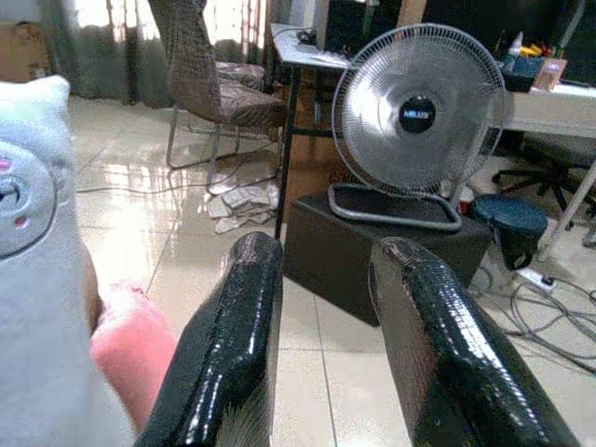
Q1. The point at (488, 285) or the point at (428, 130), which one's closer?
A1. point at (428, 130)

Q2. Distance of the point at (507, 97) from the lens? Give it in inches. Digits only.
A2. 47.2

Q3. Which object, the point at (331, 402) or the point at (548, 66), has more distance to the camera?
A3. point at (548, 66)

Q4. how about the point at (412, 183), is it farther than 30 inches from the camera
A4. yes

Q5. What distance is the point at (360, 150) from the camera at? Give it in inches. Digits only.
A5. 42.0

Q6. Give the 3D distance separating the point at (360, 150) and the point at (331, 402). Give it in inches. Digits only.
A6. 26.4

